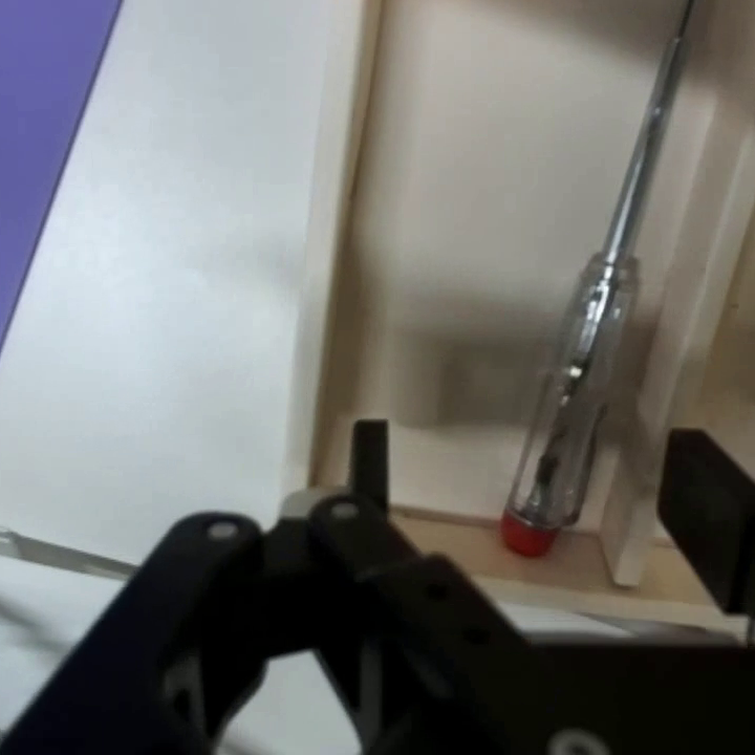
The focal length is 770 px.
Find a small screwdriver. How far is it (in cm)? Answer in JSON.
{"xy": [587, 357], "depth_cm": 20.0}
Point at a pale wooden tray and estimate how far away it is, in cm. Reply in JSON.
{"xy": [323, 314], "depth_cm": 18.1}
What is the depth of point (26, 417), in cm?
20.3
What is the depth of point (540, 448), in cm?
20.6
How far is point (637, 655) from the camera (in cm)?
9.4
